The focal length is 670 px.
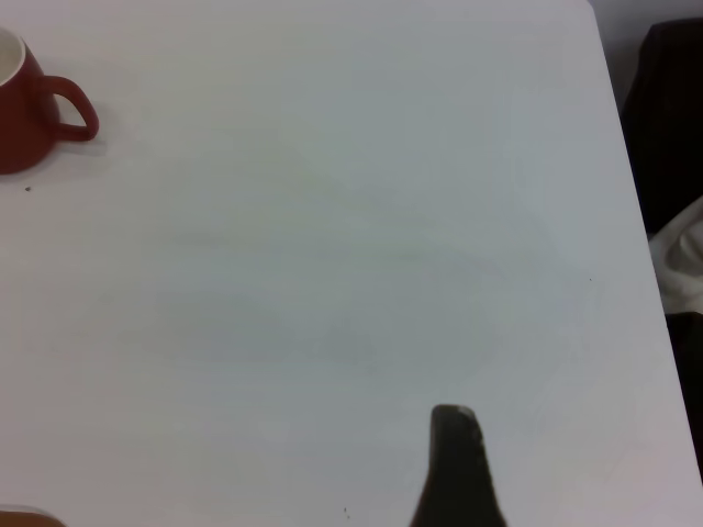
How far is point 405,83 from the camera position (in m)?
0.658

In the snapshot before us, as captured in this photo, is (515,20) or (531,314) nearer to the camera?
(531,314)

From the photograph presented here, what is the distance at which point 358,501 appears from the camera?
45.5 centimetres

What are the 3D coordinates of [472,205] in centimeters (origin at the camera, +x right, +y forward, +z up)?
(11.3, 59.1, 5.6)

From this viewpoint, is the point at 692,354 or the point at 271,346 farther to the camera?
the point at 692,354

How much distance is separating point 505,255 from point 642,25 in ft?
1.816

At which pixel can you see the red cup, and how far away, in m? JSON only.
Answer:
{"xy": [29, 115], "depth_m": 0.522}

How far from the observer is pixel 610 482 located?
1.568ft

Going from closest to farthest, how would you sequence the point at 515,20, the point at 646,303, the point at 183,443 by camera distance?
the point at 183,443 < the point at 646,303 < the point at 515,20

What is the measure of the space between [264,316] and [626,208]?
1.117 feet

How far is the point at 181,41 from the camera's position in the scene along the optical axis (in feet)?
2.163

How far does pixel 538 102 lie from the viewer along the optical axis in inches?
26.07

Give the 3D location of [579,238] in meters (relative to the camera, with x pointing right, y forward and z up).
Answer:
(0.203, 0.583, 0.026)

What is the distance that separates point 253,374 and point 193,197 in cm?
17.0

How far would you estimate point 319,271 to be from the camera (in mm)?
542

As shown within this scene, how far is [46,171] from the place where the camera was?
0.567 metres

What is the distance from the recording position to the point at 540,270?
22.15 inches

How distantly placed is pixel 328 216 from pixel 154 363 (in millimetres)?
188
